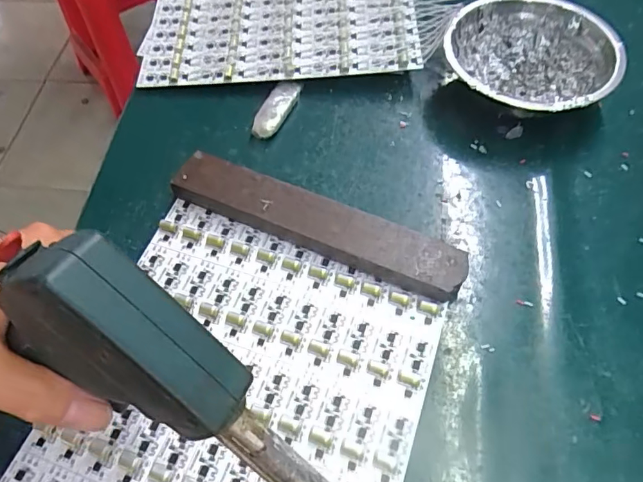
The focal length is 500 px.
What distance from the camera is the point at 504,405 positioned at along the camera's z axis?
0.276 metres

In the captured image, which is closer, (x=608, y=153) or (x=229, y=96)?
(x=608, y=153)

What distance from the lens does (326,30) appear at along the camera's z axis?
67.5 centimetres

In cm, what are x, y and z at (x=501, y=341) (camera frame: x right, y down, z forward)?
(10.6, 5.9, 29.4)

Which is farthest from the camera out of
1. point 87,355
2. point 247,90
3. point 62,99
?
point 62,99

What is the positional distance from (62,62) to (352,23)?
133.6 centimetres

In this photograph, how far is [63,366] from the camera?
0.620ft

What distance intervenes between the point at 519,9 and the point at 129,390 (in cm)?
39.0

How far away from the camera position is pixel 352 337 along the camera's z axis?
0.297 meters

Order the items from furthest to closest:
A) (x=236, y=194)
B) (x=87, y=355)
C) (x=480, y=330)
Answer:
(x=236, y=194), (x=480, y=330), (x=87, y=355)

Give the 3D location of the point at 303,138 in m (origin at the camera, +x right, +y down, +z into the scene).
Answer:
(-0.013, -0.078, 0.380)

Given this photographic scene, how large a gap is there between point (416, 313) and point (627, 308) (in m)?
0.126

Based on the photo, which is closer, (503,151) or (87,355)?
(87,355)

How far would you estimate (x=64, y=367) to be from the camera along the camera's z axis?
189 millimetres

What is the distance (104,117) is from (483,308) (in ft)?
4.993

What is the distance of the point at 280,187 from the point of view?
1.121 feet

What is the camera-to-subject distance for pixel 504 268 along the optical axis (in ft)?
1.045

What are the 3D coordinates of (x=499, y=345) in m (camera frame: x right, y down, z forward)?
(0.104, 0.061, 0.293)

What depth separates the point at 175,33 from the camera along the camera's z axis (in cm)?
44.7

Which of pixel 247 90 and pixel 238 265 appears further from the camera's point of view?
pixel 247 90

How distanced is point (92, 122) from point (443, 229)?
1.527 meters

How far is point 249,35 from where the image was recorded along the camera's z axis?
43.4 centimetres

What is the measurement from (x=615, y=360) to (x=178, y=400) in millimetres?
248
